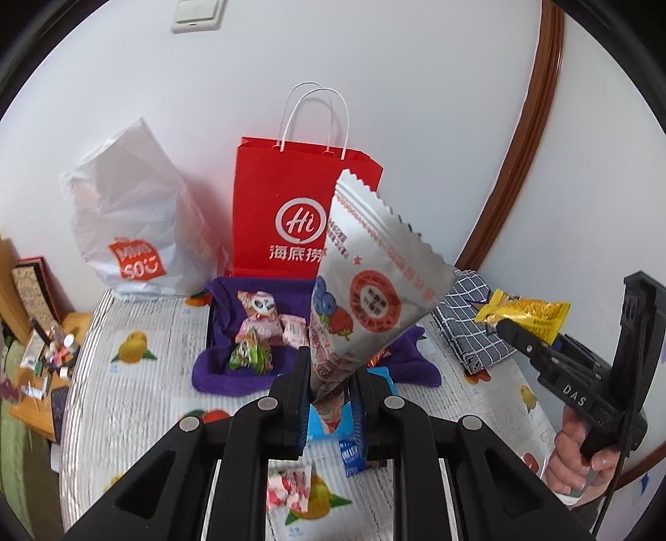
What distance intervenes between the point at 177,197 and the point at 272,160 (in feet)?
0.496

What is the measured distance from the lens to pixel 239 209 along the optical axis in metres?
0.368

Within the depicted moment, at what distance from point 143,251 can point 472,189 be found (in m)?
0.772

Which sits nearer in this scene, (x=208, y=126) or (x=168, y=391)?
(x=168, y=391)

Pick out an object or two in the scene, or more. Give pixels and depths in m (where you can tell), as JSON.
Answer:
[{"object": "white fruit-print snack pouch", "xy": [369, 287], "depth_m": 0.058}, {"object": "purple cloth", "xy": [234, 375]}, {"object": "fruit-print table cover", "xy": [137, 383], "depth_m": 0.279}]

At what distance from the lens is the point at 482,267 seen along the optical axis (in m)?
0.701

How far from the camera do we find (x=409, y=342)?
1.376 ft

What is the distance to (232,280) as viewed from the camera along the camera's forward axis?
1.447 ft

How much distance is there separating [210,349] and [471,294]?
627 mm

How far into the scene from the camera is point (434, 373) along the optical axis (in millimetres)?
398

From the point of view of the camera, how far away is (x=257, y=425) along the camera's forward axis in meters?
0.065

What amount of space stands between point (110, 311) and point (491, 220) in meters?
0.961

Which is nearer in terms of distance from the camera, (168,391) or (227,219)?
(168,391)

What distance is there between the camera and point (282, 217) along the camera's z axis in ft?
1.301

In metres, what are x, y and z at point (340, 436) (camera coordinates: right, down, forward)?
(0.014, 0.180, 0.276)

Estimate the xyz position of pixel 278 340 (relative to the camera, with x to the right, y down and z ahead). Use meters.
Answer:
(-0.080, 0.082, 0.395)

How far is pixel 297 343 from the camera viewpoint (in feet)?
1.276
